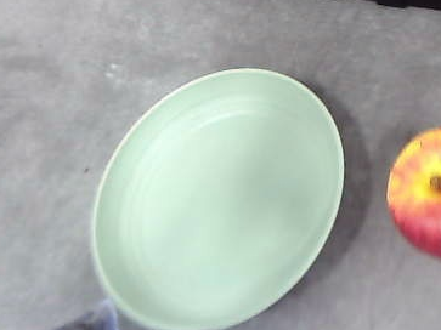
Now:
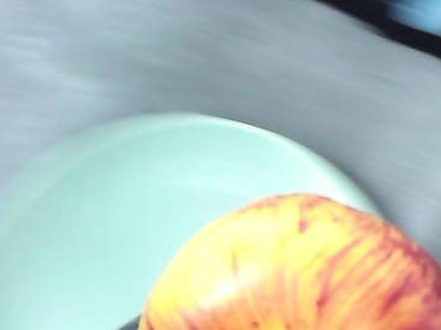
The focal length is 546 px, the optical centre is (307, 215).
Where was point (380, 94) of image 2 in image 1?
[320, 32]
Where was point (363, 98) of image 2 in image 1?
[310, 38]
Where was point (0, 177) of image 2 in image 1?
[104, 150]
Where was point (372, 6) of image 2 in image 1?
out of view
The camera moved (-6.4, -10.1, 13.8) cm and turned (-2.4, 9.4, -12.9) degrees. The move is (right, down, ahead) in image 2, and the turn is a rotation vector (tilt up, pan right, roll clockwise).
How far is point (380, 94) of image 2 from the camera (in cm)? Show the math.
Same point in image 1: (320, 32)
Lens distortion: small
With the camera's turn undone = (320, 32) rotated by (2.4, -9.4, 12.9) degrees = (274, 3)
Shift in x = 274 − 380 = -106 px
Pixels from centre = 274 − 307 = -33 px
Depth = (focal length × move right − pixels from centre × move ahead) / shift = (546 × (-6.4) − (-33) × 13.8) / (-106) = (-3494.4 − (-455.4)) / (-106) = -3039 / (-106) = 28.7 cm
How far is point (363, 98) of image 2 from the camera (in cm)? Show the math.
Same point in image 1: (310, 38)
Lens distortion: small
With the camera's turn undone = (310, 38) rotated by (2.4, -9.4, 12.9) degrees = (263, 6)
Shift in x = 263 − 363 = -100 px
Pixels from centre = 263 − 307 = -44 px
Depth = (focal length × move right − pixels from centre × move ahead) / shift = (546 × (-6.4) − (-44) × 13.8) / (-100) = (-3494.4 − (-607.2)) / (-100) = -2887.2 / (-100) = 28.9 cm
